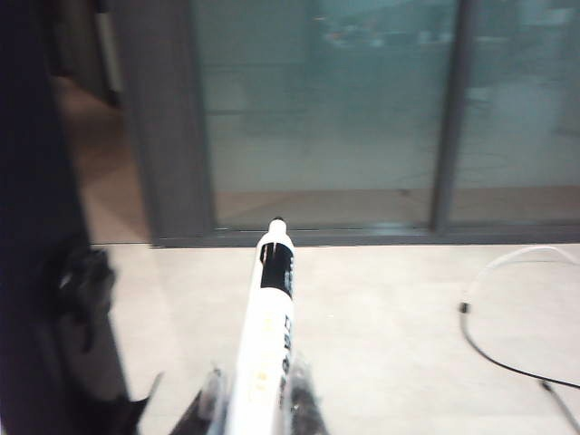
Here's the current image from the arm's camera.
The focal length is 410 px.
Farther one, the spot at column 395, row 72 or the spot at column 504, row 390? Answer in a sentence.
Looking at the spot at column 395, row 72 and the spot at column 504, row 390, the one further back is the spot at column 395, row 72.

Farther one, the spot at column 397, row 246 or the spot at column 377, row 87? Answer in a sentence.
Looking at the spot at column 397, row 246 and the spot at column 377, row 87, the one further back is the spot at column 397, row 246.

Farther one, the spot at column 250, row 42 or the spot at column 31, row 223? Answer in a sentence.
Looking at the spot at column 250, row 42 and the spot at column 31, row 223, the one further back is the spot at column 250, row 42.

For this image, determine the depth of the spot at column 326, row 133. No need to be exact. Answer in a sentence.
The spot at column 326, row 133 sits 1.8 m from the camera.

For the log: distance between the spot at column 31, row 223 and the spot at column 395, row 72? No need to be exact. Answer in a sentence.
Going straight from the spot at column 31, row 223 to the spot at column 395, row 72 covers 1.7 m.

